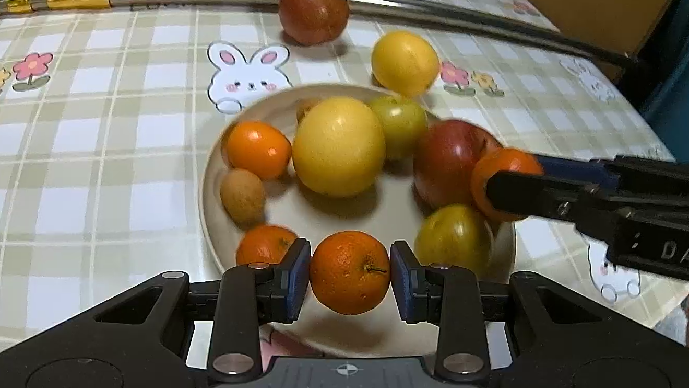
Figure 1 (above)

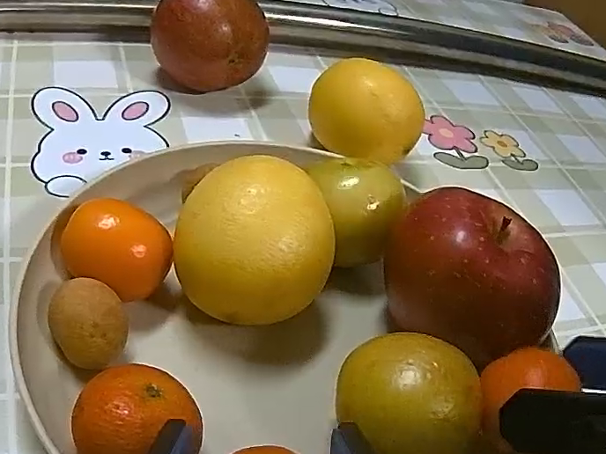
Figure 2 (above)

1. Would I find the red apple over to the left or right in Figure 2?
right
